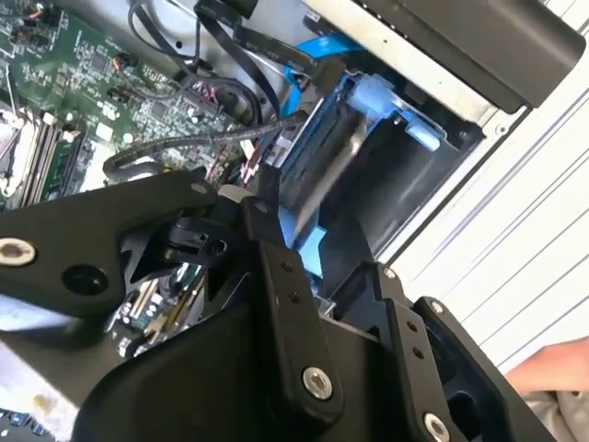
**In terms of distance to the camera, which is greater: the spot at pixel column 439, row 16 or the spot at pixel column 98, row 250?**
the spot at pixel column 439, row 16

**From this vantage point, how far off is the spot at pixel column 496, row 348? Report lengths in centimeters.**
40.5 cm

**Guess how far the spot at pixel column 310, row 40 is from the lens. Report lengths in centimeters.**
15.4 cm

